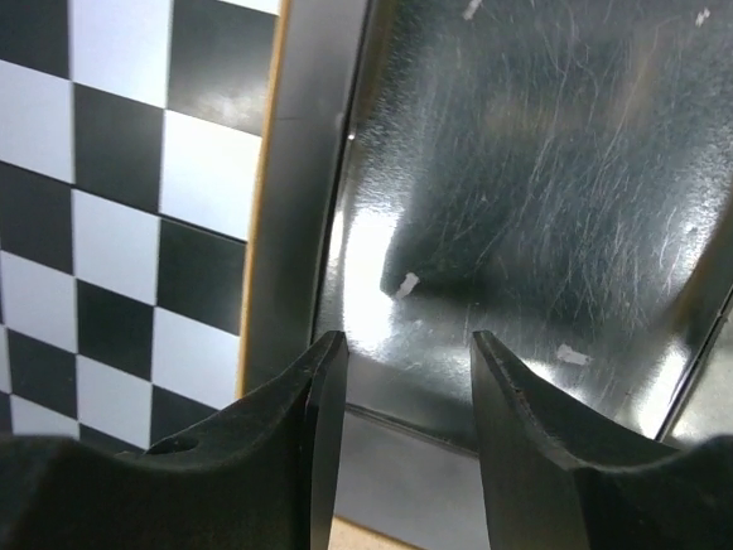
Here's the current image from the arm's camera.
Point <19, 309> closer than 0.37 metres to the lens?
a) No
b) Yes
b
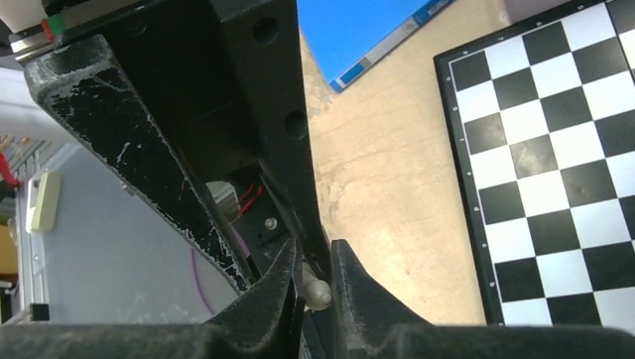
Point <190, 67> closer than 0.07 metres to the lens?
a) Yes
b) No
b
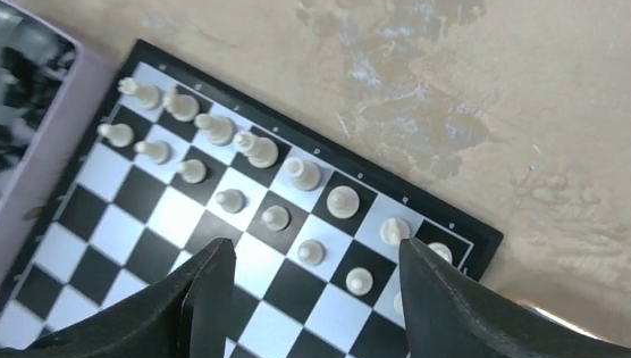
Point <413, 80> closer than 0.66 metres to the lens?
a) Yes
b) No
a
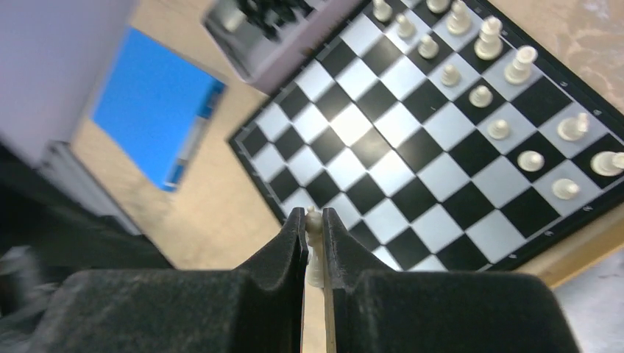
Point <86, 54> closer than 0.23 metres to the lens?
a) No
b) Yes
a
